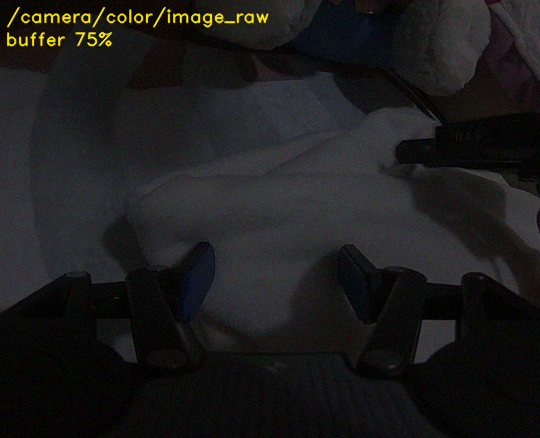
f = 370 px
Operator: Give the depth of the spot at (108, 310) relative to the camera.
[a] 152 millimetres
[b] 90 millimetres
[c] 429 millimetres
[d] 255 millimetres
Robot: [b] 90 millimetres
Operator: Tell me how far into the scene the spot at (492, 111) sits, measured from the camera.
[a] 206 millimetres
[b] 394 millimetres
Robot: [b] 394 millimetres
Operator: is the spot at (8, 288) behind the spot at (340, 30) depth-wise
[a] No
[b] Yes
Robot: [a] No
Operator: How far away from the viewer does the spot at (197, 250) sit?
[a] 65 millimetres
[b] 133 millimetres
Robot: [b] 133 millimetres
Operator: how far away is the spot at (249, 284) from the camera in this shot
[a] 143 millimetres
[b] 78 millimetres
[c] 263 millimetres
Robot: [a] 143 millimetres
